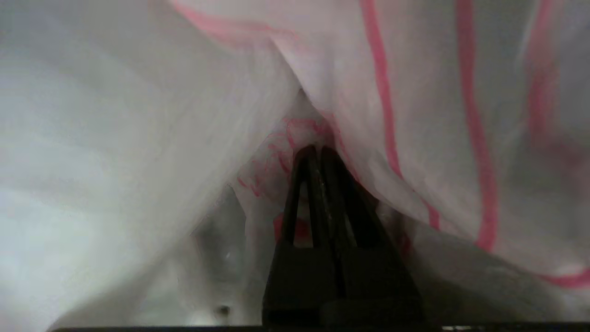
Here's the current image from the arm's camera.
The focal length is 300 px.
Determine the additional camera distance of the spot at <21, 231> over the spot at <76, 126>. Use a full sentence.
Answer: Subtracting the depth of the spot at <76, 126> from that of the spot at <21, 231> gives 3.1 cm.
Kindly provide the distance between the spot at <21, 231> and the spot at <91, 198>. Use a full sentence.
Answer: Measured in 3D, the distance from the spot at <21, 231> to the spot at <91, 198> is 6.9 cm.
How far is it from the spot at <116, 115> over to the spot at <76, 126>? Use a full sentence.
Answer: The Euclidean distance from the spot at <116, 115> to the spot at <76, 126> measures 3.1 cm.
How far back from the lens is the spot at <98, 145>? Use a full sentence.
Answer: Seen from the camera, the spot at <98, 145> lies at a depth of 20.8 cm.
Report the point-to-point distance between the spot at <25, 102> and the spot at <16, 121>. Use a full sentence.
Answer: The direct distance between the spot at <25, 102> and the spot at <16, 121> works out to 1.6 cm.
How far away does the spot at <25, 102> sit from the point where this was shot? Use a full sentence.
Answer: From the viewpoint of this photo, the spot at <25, 102> is 19.2 cm away.
